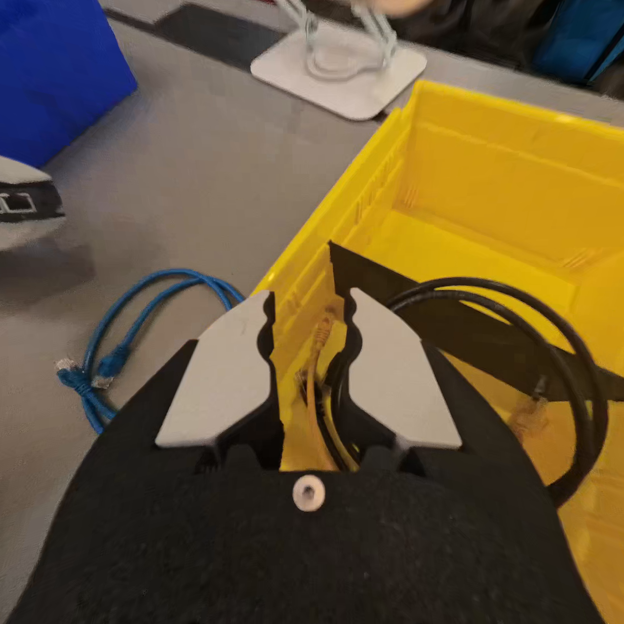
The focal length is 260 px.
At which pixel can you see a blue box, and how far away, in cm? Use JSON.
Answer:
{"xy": [50, 74], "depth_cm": 32.1}

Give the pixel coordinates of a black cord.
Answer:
[540, 310]

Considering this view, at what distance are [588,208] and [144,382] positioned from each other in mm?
387

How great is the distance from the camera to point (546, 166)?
0.19 m

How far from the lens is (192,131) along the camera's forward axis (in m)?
0.36

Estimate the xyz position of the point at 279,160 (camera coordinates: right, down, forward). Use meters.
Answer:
(-0.040, -0.190, 0.328)

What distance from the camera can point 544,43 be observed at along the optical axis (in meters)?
1.30

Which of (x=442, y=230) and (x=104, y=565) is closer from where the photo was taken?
(x=104, y=565)

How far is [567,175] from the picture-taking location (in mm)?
190

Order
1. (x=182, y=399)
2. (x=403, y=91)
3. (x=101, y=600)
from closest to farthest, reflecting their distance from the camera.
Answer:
1. (x=101, y=600)
2. (x=182, y=399)
3. (x=403, y=91)

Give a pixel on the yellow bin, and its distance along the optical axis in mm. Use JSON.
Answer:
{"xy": [489, 189], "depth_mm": 225}

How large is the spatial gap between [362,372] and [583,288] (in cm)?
27.0

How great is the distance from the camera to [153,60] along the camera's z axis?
43.7 cm

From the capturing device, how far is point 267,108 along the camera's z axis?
368mm

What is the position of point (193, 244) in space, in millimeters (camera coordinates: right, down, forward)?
(-131, -75, 290)

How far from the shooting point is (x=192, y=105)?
15.12 inches

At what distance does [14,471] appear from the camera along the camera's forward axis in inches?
8.41

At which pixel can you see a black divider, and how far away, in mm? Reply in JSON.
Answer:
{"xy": [448, 328], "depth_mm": 193}

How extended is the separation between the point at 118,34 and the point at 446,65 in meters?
0.58

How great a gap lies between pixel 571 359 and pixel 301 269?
0.17 meters

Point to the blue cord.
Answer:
[111,341]

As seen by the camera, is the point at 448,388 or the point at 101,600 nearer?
the point at 101,600

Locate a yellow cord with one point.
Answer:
[319, 341]
